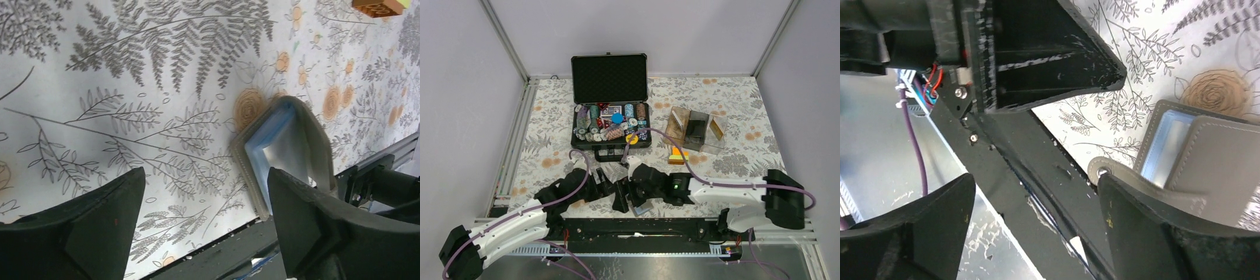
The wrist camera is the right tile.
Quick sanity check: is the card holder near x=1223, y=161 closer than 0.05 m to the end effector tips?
no
